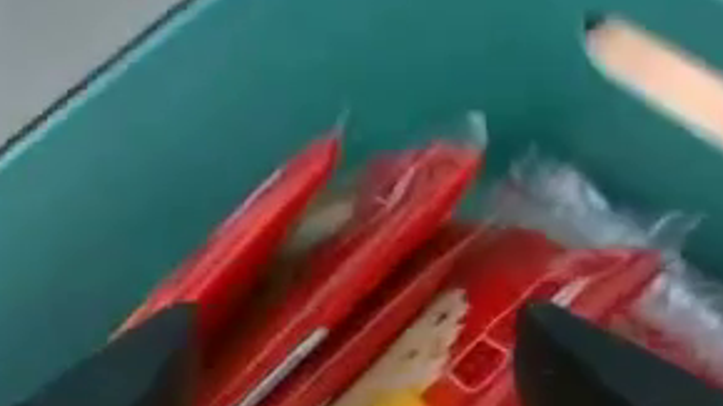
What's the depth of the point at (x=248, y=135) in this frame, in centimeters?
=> 22.6 centimeters
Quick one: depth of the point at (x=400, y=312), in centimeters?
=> 18.1 centimeters
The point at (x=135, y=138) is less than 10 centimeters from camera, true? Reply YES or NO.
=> NO
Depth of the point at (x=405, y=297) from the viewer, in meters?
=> 0.182 meters
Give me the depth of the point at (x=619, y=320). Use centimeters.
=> 18.1 centimeters
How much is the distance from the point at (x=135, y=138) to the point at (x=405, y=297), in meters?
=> 0.081 meters
